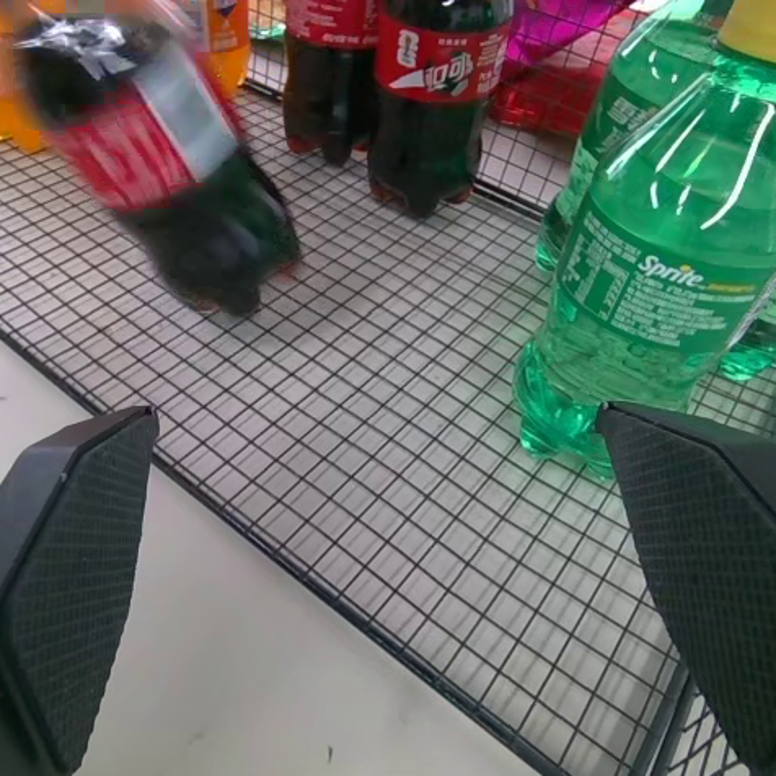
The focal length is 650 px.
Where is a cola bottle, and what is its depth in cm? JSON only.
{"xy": [440, 52], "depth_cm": 28.7}
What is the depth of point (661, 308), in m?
0.186
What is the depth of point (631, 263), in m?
0.183
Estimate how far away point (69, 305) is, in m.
0.288
